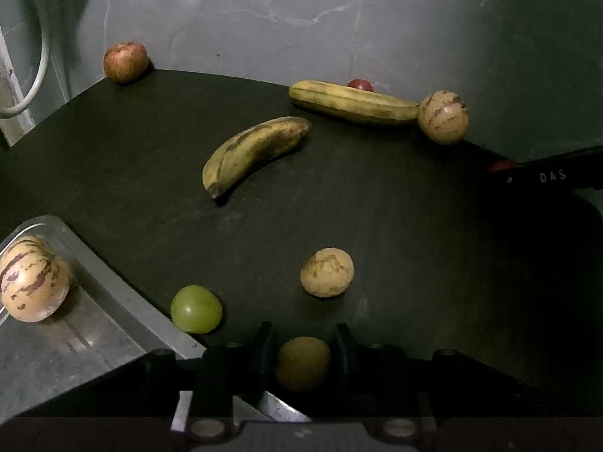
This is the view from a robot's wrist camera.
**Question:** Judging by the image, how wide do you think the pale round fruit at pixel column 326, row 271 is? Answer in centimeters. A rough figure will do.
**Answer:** It measures about 3 centimeters.

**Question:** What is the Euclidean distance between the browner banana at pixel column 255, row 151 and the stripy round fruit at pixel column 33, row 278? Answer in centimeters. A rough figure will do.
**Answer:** They're about 18 centimeters apart.

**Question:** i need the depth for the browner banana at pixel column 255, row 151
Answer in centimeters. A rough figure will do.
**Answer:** That's 24 centimeters.

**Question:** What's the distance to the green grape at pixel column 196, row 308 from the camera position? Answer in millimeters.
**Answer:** Close to 157 millimeters.

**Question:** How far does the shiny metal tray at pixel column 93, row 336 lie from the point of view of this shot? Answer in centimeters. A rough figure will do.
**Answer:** Somewhere near 16 centimeters.

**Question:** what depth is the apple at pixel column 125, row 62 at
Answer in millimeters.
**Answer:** Approximately 330 millimeters.

